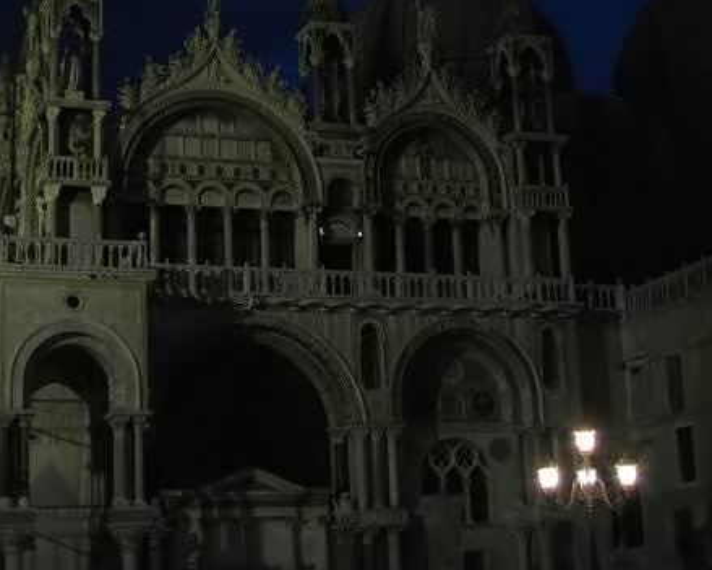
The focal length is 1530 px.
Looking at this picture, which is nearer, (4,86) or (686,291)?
(686,291)

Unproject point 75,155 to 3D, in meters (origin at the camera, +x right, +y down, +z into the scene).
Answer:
(-6.58, -3.05, 36.13)

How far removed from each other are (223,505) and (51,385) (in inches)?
194

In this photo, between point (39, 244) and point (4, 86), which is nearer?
point (39, 244)

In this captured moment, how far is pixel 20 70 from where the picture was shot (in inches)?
1674

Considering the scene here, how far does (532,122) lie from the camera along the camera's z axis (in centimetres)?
4126

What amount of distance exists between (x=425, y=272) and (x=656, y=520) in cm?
845

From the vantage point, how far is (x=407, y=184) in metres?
40.0

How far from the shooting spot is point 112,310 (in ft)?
112

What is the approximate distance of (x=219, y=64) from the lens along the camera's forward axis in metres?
38.2

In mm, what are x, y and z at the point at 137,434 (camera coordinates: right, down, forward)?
(-4789, 3261, 33935)

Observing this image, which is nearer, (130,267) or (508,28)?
(130,267)

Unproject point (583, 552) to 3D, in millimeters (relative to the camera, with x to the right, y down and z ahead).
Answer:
(5491, 6466, 37032)

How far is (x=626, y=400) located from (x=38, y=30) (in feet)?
57.7

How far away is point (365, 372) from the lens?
37093 mm

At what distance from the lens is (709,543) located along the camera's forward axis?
3472cm

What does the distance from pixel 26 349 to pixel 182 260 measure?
556 cm

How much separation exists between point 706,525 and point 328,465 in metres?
9.23

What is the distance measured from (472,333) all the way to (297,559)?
7024 mm

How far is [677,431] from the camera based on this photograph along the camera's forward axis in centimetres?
3661

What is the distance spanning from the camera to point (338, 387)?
3673 centimetres
